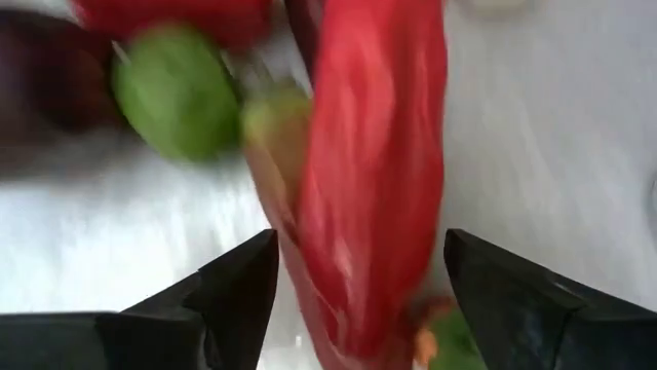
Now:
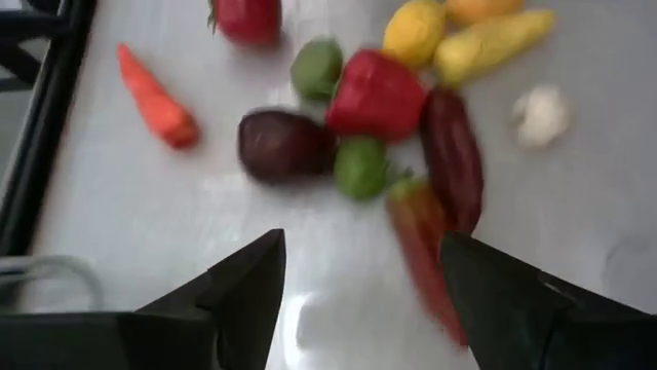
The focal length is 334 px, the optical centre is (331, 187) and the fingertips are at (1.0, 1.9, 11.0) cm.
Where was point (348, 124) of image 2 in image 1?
[125, 10]
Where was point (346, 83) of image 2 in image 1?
out of view
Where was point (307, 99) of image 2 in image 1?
out of view
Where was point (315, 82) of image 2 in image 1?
out of view
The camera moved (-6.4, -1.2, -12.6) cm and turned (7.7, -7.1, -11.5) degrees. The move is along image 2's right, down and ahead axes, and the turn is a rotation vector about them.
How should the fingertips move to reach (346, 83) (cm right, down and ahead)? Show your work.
Match in image 1: out of view, so can't triangulate
Depth by eye ≈ 25.4 cm
Right of the camera = (x - centre x) * depth / focal length = (346 - 331) * 25.4 / 334 = 1.1 cm
Down from the camera = (y - centre y) * depth / focal length = (83 - 187) * 25.4 / 334 = -7.9 cm
Offset = (right, down, depth) - fingertips = (1.1, -7.9, 25.4) - (1.0, 1.9, 11.0) = (0.1, -9.8, 14.4) cm
Between the fingers? no
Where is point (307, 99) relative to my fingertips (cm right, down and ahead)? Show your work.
Match in image 1: out of view, so can't triangulate
Depth by eye ≈ 30.0 cm
Right of the camera = (x - centre x) * depth / focal length = (307 - 331) * 30.0 / 334 = -2.2 cm
Down from the camera = (y - centre y) * depth / focal length = (99 - 187) * 30.0 / 334 = -7.9 cm
Offset = (right, down, depth) - fingertips = (-2.2, -7.9, 30.0) - (1.0, 1.9, 11.0) = (-3.2, -9.8, 19.0) cm
Between the fingers? no
